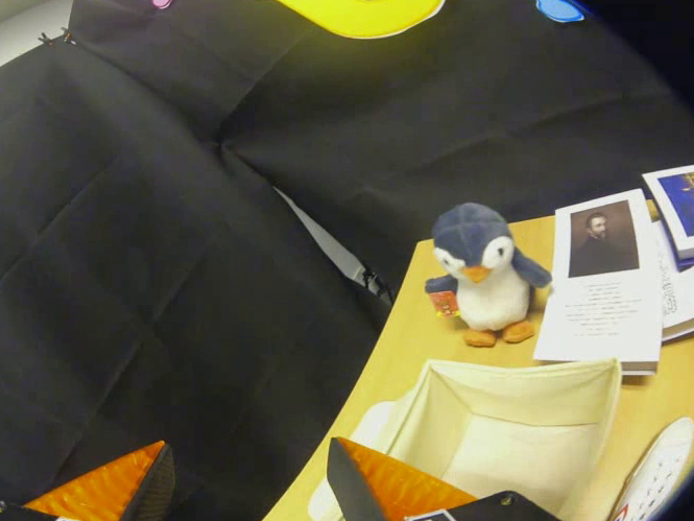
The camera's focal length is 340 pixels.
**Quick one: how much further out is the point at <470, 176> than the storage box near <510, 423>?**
368 mm

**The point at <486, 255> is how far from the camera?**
387 mm

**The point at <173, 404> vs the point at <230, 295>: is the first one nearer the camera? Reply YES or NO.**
YES

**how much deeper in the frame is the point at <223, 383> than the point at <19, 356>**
351 mm

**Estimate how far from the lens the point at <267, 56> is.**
649 mm

